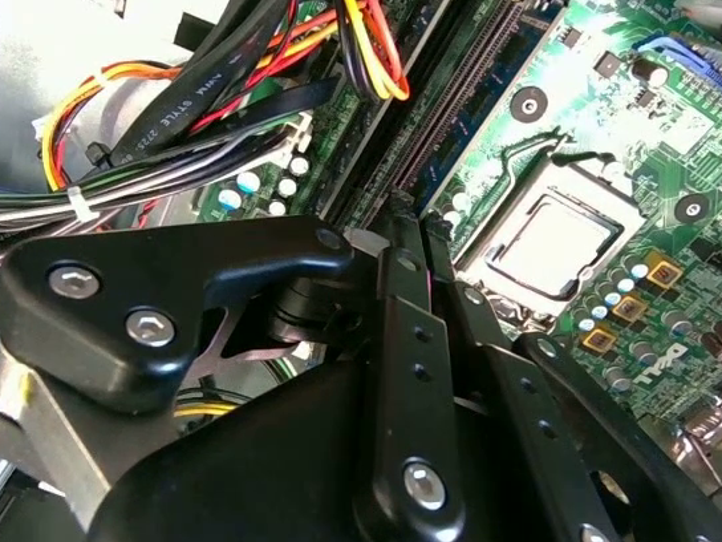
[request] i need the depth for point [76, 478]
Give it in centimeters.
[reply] Approximately 6.5 cm
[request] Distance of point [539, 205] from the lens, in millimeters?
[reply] Approximately 182 mm
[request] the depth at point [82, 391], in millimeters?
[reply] Approximately 68 mm
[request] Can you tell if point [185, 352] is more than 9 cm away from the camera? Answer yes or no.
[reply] No
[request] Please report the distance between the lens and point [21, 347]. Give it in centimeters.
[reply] Approximately 6.9 cm
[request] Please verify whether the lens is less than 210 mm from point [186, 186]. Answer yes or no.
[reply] Yes
